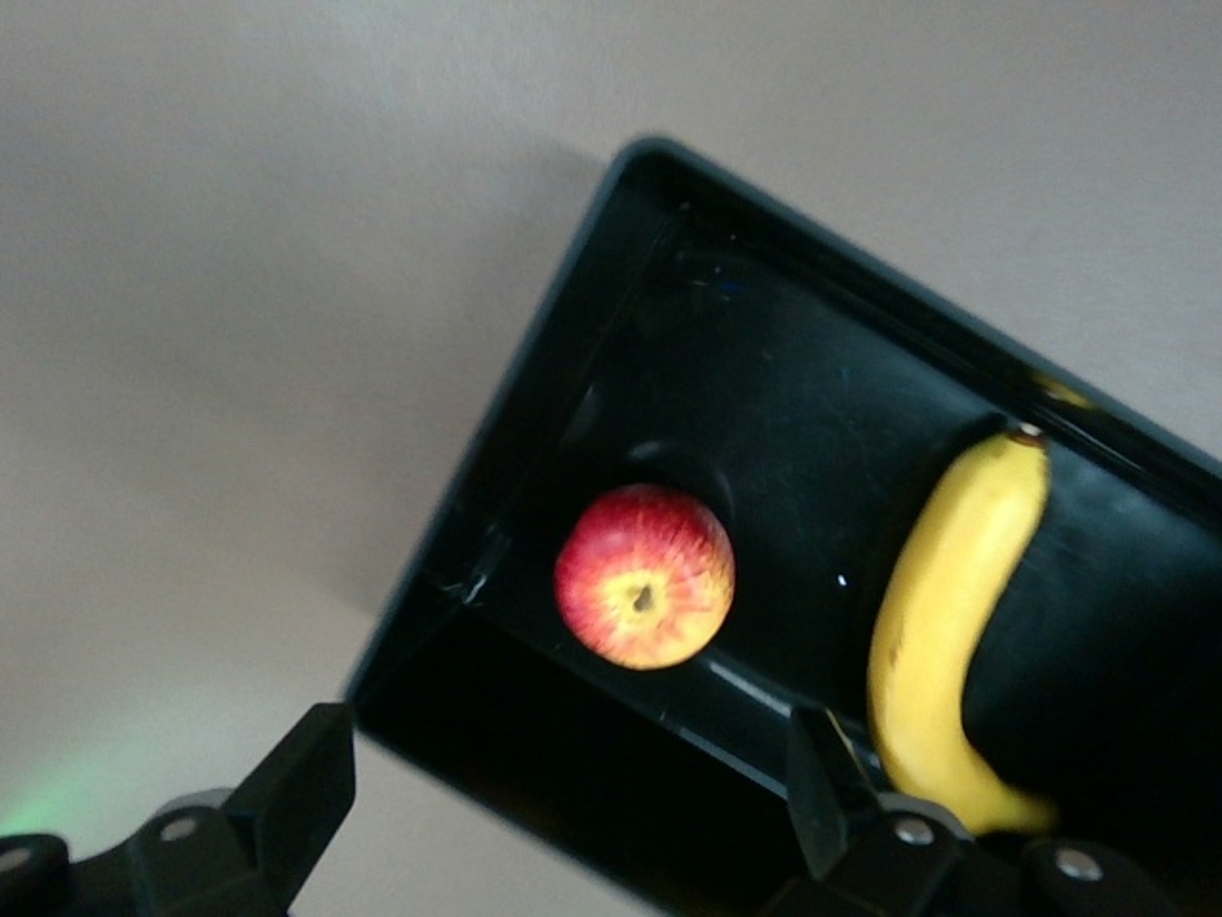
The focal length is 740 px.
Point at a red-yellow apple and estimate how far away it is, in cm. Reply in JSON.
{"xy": [646, 558], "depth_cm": 28.0}
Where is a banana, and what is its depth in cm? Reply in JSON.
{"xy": [974, 530], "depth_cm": 28.6}
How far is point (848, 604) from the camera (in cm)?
34.1
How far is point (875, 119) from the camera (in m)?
0.29
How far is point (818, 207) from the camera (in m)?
0.30
